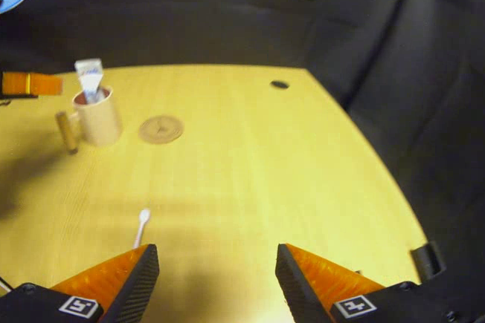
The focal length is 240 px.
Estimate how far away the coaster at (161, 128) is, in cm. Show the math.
Physical size ~ 9.1 cm
Edges: (139, 129), (184, 129)
Size in pixels = 184 - 139 = 45 px
Distance = focal length * physical size / size in pixels = 240 * 9.1 / 45 = 48.5 cm
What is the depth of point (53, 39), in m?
0.534
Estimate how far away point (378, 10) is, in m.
0.482
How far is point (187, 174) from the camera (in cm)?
38.1
